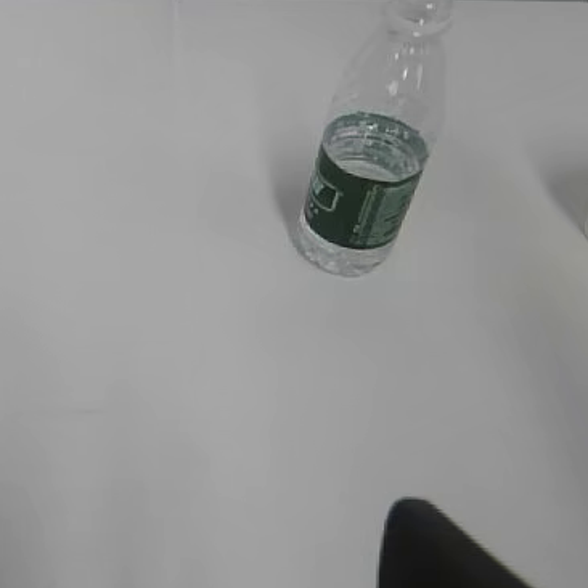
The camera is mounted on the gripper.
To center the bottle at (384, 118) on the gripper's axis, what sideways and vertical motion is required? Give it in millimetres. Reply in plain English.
Centering the claw on the bottle at (384, 118) means moving it 96mm right and 32mm up.
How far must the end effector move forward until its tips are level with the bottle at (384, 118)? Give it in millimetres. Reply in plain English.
Projected onto the approach axis, the distance from the fingertips to the bottle at (384, 118) comes to 309mm.
